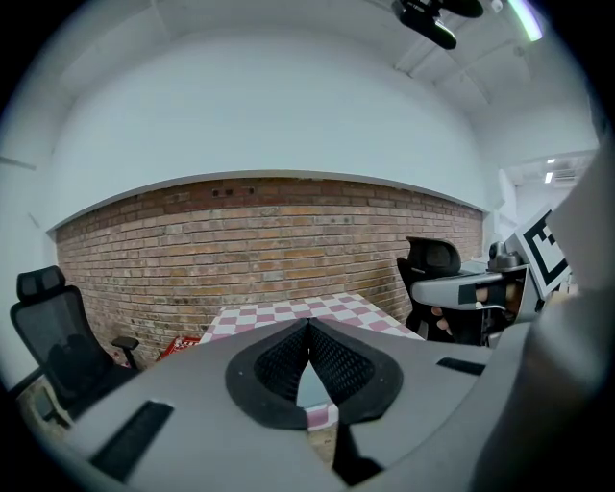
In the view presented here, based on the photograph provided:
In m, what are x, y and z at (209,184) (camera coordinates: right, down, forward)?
(-0.515, -0.335, 0.657)

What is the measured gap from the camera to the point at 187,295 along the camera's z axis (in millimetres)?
671

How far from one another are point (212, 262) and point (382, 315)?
2.895 feet

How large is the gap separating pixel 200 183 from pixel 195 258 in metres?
0.41

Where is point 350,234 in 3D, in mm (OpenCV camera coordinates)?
(261, -77, 850)

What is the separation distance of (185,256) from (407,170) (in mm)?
1426

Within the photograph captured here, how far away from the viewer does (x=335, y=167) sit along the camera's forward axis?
658 millimetres

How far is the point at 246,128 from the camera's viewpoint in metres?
0.55

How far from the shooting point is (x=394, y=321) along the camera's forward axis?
52.6cm

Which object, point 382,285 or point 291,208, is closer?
point 291,208

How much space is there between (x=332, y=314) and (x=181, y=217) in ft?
3.06

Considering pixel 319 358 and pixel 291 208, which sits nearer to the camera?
pixel 319 358

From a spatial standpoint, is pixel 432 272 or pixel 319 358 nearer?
pixel 319 358

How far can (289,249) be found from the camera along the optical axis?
77.9cm

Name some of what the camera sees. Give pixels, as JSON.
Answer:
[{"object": "notebook", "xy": [309, 385]}]

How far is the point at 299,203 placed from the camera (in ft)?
2.52

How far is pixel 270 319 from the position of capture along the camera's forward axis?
2.014ft

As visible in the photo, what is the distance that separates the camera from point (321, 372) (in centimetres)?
8.1
